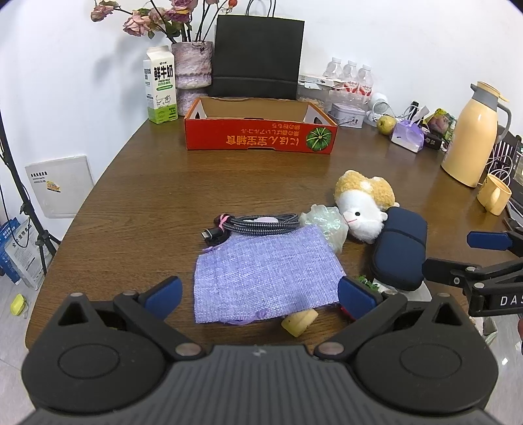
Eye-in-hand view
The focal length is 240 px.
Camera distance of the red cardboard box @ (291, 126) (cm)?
48 centimetres.
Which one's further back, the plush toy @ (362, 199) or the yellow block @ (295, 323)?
The farther one is the plush toy.
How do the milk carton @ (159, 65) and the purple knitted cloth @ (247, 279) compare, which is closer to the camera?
The purple knitted cloth is in front.
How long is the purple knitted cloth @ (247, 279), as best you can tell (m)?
Looks like 0.14 metres.
